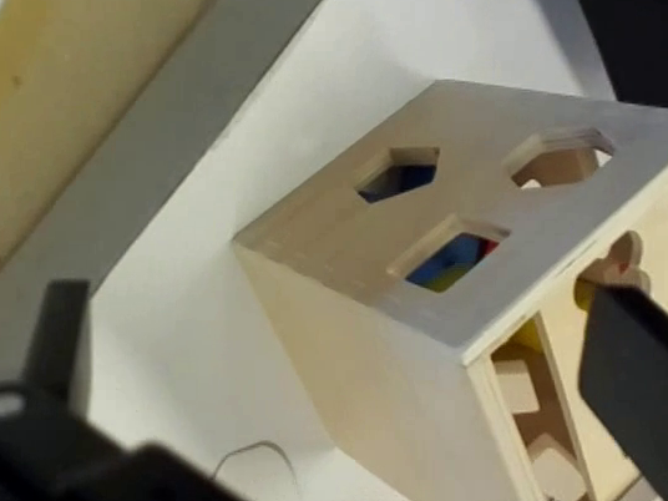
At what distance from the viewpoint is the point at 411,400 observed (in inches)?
14.66

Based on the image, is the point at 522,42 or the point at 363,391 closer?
the point at 363,391

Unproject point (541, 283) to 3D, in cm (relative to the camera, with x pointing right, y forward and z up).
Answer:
(6.9, 33.1, -1.1)

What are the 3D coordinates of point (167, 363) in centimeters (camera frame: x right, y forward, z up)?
(-7.7, 41.9, -5.2)

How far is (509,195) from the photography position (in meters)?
0.38

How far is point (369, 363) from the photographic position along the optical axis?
1.248 ft

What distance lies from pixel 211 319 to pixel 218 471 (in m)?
0.08

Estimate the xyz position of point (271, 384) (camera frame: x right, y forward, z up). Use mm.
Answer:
(-32, 460, -67)

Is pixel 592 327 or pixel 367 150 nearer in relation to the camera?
pixel 592 327

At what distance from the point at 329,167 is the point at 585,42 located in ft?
0.58

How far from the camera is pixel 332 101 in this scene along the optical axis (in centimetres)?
43.4

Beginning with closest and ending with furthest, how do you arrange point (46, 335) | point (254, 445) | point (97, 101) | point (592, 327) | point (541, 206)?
point (46, 335), point (592, 327), point (97, 101), point (541, 206), point (254, 445)

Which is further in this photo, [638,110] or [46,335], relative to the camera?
[638,110]

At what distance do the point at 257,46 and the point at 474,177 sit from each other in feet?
0.52

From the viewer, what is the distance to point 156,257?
1.309ft

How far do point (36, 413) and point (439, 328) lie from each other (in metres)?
0.23

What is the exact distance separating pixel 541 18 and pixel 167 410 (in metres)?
0.28

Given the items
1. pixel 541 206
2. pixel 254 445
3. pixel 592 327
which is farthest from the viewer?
pixel 254 445

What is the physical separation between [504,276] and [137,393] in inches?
6.91

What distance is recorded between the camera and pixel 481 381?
0.32 m

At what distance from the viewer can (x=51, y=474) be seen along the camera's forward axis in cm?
9.6

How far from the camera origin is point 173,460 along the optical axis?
3.79 inches

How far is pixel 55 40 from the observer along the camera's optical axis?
260 millimetres
